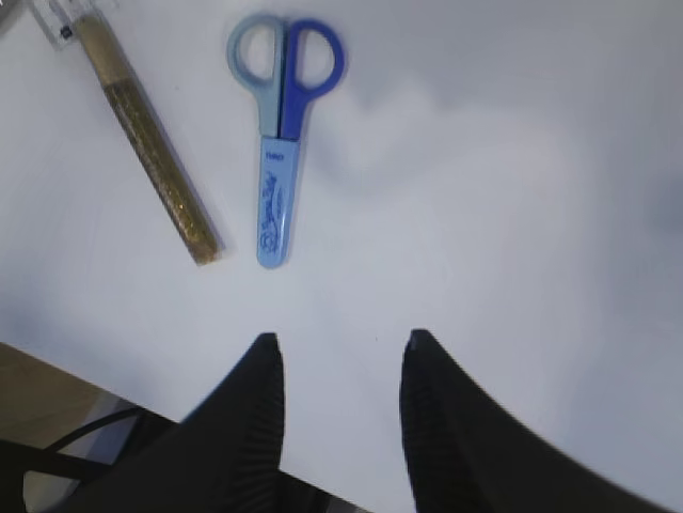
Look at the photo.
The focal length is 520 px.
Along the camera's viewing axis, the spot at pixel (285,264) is 27 cm out.
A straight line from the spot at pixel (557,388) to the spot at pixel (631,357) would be 4 cm long.
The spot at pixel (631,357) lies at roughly 25 cm from the camera.
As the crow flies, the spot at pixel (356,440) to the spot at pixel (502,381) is 9 cm.
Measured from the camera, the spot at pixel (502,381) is 27 cm away.
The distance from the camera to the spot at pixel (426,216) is 25 cm.
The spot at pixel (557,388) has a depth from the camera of 27 cm.
